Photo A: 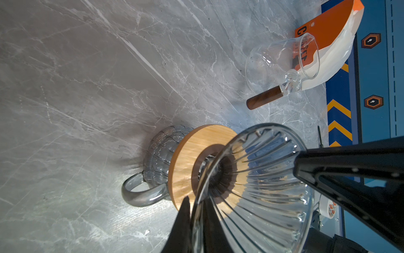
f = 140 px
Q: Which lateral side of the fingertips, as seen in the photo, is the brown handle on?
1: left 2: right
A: 2: right
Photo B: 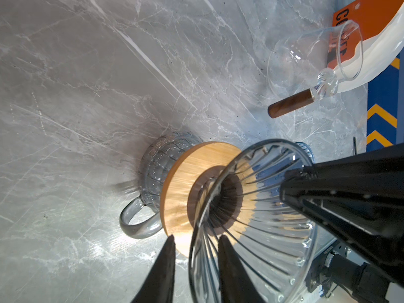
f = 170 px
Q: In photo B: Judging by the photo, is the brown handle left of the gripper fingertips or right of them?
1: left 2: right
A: 2: right
